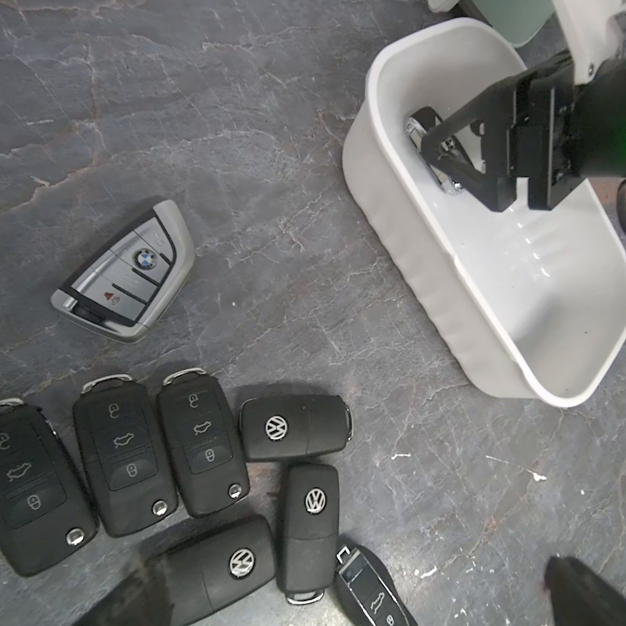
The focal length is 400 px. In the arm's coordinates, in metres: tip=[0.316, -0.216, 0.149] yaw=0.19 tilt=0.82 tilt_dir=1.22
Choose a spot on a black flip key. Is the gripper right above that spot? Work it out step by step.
Black flip key: at (288, 425)
Spot straight below the gripper: (237, 505)
Gap right in the image ≈ 0.026 m
Gap up in the image ≈ 0.038 m
Image right, in the arm's axes = (cos(yaw), sin(yaw)) = (cos(0.19), sin(0.19)) = (0.982, 0.189)
Image up, in the arm's axes = (-sin(yaw), cos(yaw)) = (-0.189, 0.982)
Move = gap right × image right + gap up × image up = 0.026 × (0.982, 0.189) + 0.038 × (-0.189, 0.982) = (0.018, 0.042) m
Target = tip + move = (0.316, -0.216) + (0.018, 0.042) = (0.334, -0.174) m
Distance to move = √(0.018² + 0.042²) = 0.046 m
Lined up (within 0.02 m)? 0.046 ≥ 0.02, so no
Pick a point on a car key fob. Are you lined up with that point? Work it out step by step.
Car key fob: at (10, 453)
Spot straight below the gripper: (237, 505)
Gap right in the image ≈ -0.094 m
Gap up in the image ≈ 0.026 m
Image right, in the arm's axes = (cos(yaw), sin(yaw)) = (cos(0.19), sin(0.19)) = (0.982, 0.189)
Image up, in the arm's axes = (-sin(yaw), cos(yaw)) = (-0.189, 0.982)
Move = gap right × image right + gap up × image up = -0.094 × (0.982, 0.189) + 0.026 × (-0.189, 0.982) = (-0.097, 0.008) m
Target = tip + move = (0.316, -0.216) + (-0.097, 0.008) = (0.219, -0.208) m
Distance to move = √((-0.097)² + 0.008²) = 0.097 m
Lined up (within 0.02 m)? 0.097 ≥ 0.02, so no
